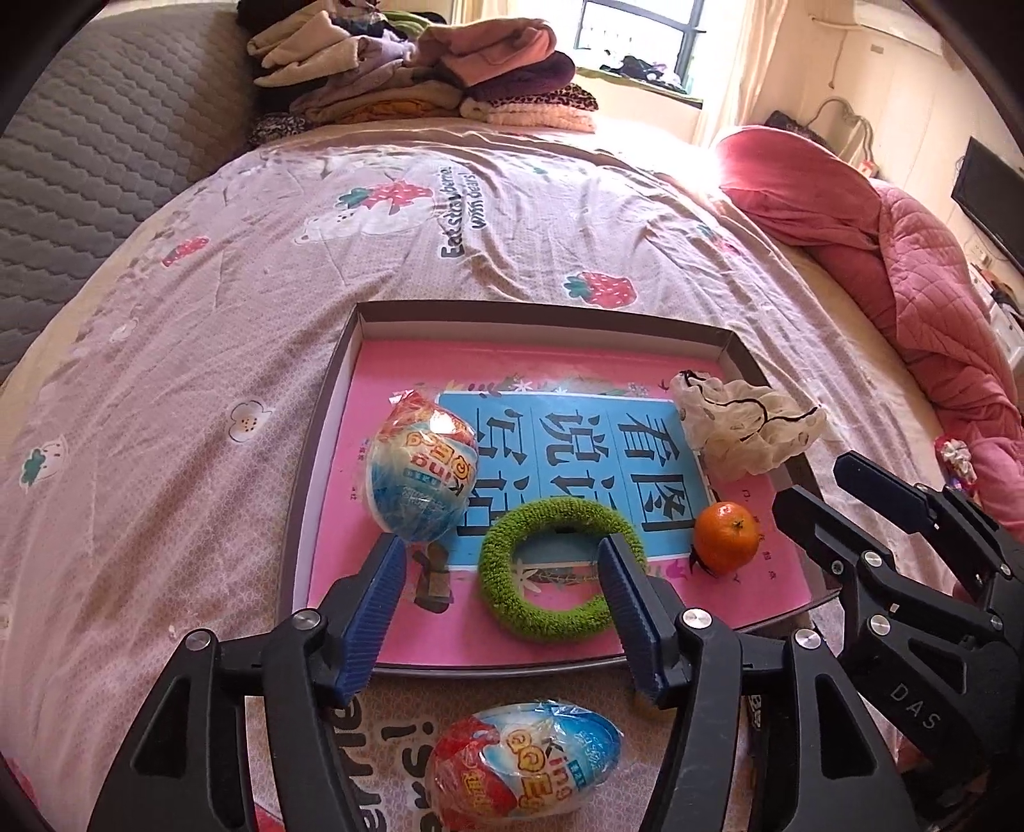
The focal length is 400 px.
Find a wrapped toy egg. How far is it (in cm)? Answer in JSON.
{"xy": [420, 472], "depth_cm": 15.7}
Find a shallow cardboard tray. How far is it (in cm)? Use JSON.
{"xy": [539, 318], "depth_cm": 27.1}
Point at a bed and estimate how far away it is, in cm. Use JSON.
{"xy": [193, 360], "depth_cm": 23.3}
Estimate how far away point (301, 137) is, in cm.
63.5
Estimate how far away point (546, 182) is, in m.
0.470
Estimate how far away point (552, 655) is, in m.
0.161
